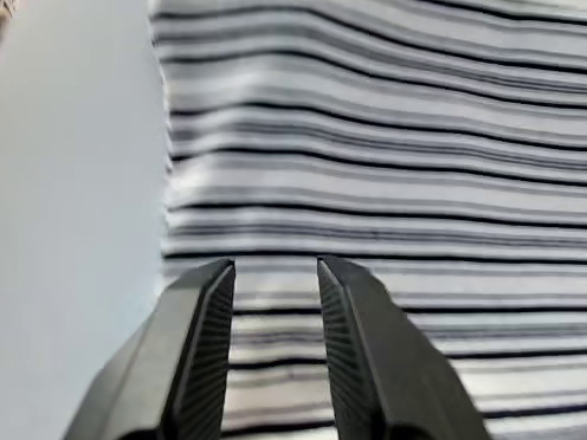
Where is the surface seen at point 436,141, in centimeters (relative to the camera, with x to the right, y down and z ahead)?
(7.0, -3.8, 17.6)

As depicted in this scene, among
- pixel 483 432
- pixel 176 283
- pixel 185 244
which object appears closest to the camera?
pixel 483 432

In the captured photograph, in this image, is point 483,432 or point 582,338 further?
point 582,338

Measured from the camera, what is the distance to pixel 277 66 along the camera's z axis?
0.546 feet

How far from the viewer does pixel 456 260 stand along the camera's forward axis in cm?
16.4

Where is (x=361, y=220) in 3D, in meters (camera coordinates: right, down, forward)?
(0.031, 0.000, 0.163)

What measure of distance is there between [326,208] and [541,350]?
0.373 ft

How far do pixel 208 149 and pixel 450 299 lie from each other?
4.95 inches

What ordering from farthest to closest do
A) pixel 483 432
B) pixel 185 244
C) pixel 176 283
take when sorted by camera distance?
pixel 185 244
pixel 176 283
pixel 483 432

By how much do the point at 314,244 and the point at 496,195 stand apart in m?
0.09

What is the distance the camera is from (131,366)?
60 millimetres

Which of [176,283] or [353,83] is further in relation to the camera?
[353,83]

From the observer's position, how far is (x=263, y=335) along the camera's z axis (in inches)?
5.50

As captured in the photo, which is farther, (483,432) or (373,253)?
(373,253)

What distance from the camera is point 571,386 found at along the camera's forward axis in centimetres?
15.5

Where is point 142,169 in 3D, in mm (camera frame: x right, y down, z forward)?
(-68, -23, 161)

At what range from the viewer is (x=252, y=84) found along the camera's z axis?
0.539ft

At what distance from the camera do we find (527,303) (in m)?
0.16

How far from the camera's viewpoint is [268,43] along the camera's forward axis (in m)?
0.17

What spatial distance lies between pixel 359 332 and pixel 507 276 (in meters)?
0.13

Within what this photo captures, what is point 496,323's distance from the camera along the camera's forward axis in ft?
0.52

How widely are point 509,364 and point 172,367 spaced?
0.15 m
